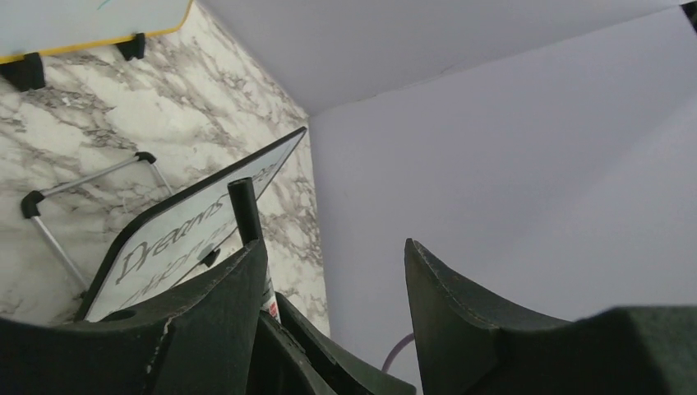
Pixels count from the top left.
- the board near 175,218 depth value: 24 cm
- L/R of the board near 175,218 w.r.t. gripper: Left
